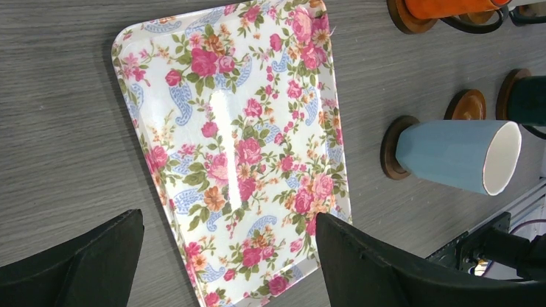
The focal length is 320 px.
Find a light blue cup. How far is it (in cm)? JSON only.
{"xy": [460, 154], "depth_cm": 34.9}
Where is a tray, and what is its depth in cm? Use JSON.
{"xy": [223, 68], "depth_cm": 28.3}
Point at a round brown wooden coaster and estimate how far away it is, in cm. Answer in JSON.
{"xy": [395, 172], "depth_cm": 44.1}
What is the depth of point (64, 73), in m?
0.226
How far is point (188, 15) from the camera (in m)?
0.246
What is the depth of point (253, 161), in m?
0.320
